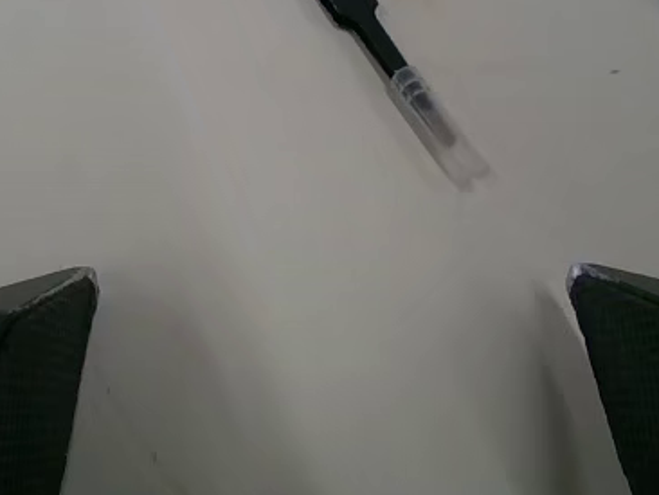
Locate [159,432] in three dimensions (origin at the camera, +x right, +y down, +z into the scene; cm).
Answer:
(-2.3, 2.5, 9.6)

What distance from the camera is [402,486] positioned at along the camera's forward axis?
0.315 ft

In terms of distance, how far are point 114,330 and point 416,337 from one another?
1.75 inches

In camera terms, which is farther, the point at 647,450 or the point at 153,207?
the point at 153,207

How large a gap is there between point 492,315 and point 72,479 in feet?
0.21

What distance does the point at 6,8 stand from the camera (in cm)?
13.3

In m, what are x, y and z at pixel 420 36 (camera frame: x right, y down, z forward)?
(0.018, -0.042, 0.142)

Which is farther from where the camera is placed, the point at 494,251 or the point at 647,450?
the point at 494,251

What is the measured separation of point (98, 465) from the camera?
0.304 ft

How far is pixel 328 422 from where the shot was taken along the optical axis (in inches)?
3.90

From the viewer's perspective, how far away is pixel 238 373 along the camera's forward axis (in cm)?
10.1

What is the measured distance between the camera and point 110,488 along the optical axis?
3.60 inches

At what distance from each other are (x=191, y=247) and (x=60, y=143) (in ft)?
0.10

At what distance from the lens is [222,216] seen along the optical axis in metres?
0.11

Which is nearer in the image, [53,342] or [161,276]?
[53,342]

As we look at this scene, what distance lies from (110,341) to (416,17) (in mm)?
89

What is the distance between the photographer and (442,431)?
0.328 feet

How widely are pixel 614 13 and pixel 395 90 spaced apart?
56 mm

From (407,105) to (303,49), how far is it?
2.3 centimetres

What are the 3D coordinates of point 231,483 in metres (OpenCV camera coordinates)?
(-0.013, 0.031, 0.094)

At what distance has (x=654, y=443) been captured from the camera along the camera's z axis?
8.4 centimetres
